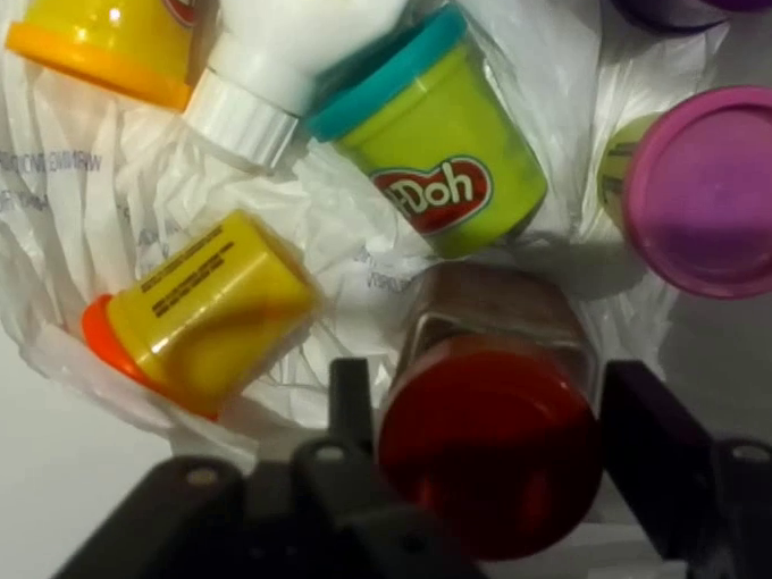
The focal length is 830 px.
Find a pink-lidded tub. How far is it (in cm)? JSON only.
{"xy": [730, 195], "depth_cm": 20.4}
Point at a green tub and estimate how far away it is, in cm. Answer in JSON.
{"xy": [454, 140], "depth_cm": 21.5}
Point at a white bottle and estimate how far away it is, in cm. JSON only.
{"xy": [307, 14], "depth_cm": 21.8}
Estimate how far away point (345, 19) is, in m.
0.217
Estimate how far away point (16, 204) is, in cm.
24.0
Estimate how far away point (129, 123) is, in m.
0.252
